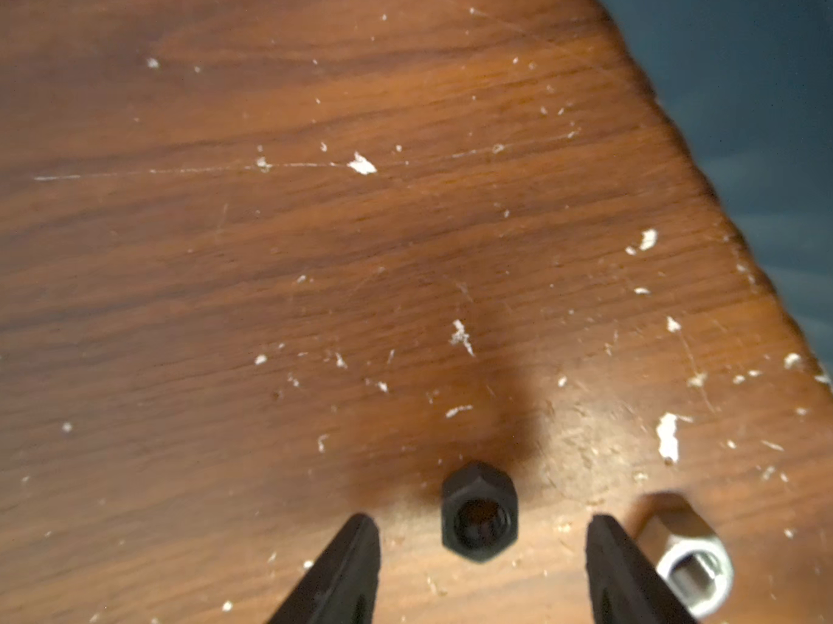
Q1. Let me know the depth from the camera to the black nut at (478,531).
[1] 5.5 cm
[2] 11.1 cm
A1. [2] 11.1 cm

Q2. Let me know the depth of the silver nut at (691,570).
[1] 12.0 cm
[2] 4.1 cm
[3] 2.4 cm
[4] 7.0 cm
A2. [1] 12.0 cm

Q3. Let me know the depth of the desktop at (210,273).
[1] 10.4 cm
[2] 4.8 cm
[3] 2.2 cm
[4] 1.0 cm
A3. [1] 10.4 cm

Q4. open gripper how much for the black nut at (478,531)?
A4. 2.0 cm

